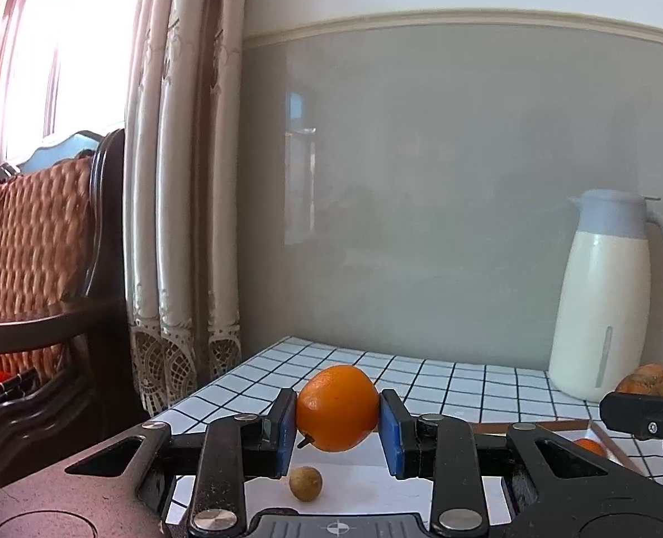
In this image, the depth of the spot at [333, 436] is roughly 13.4 cm.
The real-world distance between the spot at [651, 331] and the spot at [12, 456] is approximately 104.8 cm.
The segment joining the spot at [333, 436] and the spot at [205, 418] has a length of 34.1 cm.
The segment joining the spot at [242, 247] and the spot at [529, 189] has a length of 50.3 cm.
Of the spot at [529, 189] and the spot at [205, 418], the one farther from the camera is the spot at [529, 189].
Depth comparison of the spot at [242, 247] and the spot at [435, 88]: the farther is the spot at [242, 247].
